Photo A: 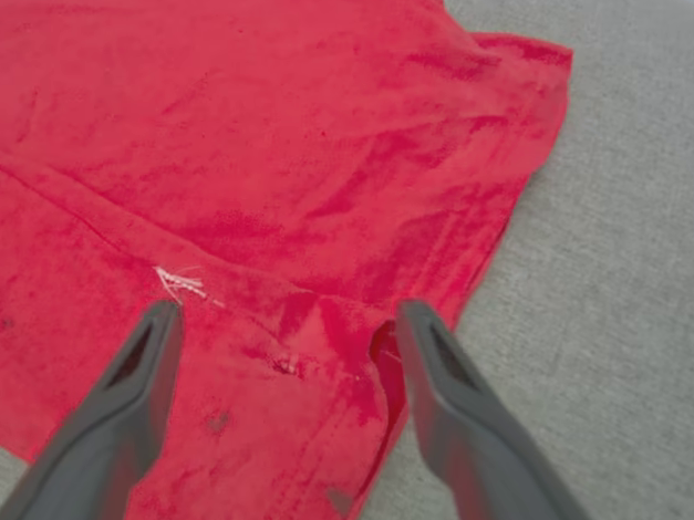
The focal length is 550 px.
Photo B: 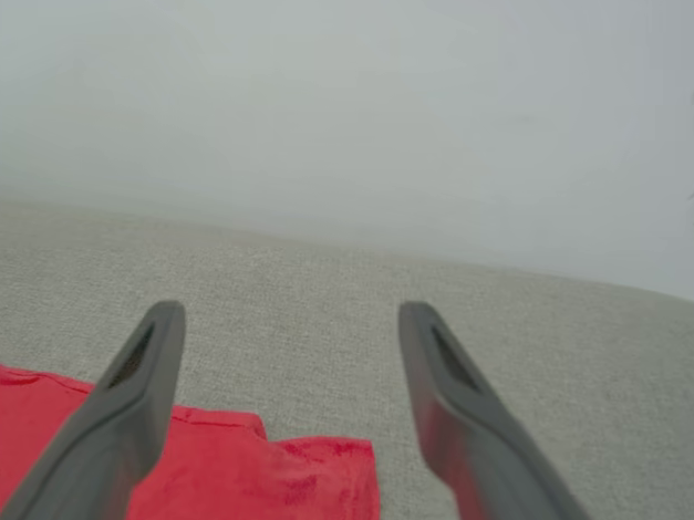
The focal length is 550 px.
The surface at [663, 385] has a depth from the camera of 36.8 centimetres.
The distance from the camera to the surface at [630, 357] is 38.6 centimetres.
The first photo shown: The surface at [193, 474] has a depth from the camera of 14.6 centimetres.
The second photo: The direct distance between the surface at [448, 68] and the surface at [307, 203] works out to 22.0 centimetres.
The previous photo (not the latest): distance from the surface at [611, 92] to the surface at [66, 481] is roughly 25.9 centimetres
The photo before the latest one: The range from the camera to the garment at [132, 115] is 20.9 centimetres.
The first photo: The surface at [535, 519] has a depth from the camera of 6.7 centimetres.
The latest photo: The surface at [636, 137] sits 58.1 centimetres from the camera.
